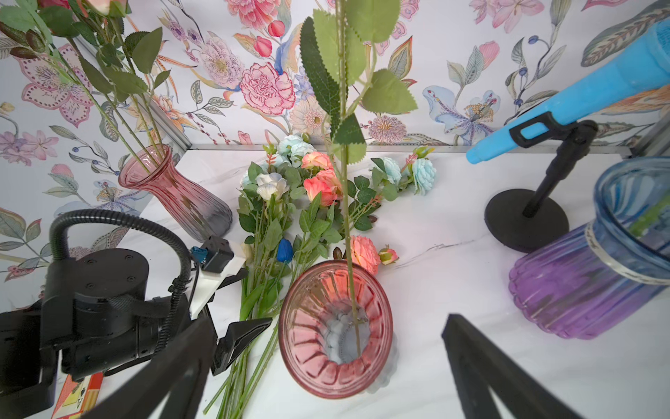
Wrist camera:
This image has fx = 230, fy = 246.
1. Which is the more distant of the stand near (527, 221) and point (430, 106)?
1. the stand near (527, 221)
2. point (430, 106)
2
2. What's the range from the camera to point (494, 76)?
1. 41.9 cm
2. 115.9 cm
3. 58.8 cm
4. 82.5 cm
1
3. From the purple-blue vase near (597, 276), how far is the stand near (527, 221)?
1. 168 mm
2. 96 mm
1
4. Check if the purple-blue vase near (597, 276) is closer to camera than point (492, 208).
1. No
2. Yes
2
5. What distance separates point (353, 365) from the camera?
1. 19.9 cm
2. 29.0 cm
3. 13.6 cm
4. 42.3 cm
1
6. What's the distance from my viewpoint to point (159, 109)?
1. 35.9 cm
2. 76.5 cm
2
